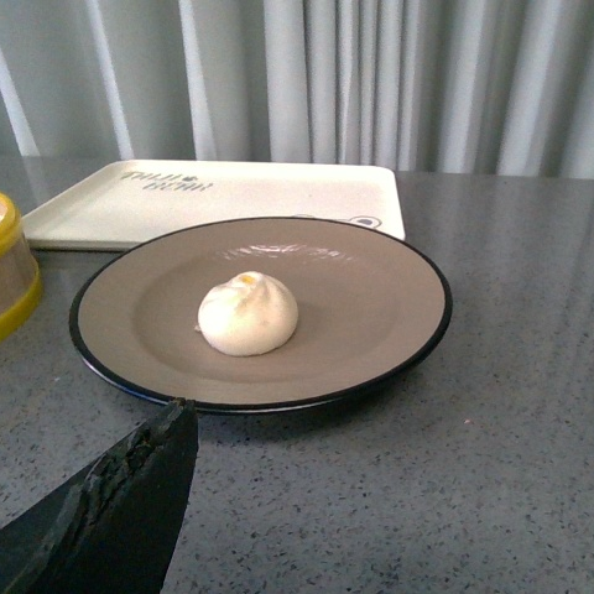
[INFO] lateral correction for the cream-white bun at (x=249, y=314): Left.
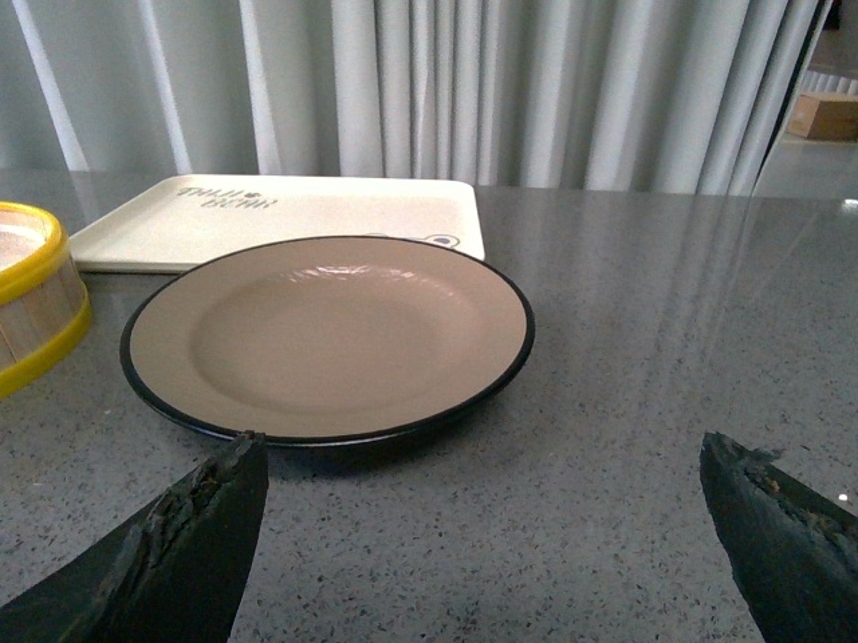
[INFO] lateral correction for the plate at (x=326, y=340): Left.
